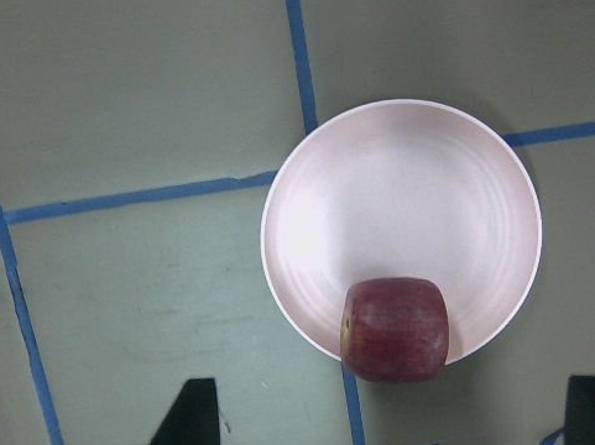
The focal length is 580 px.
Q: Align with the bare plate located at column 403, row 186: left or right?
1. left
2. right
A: 2. right
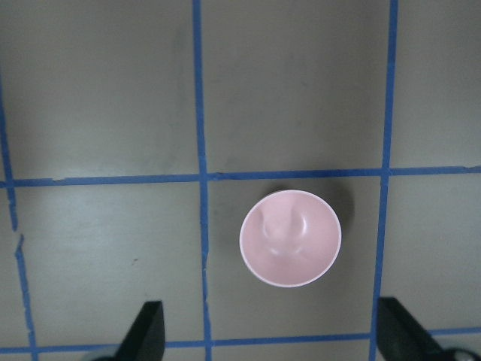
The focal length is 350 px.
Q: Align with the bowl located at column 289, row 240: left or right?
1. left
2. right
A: 2. right
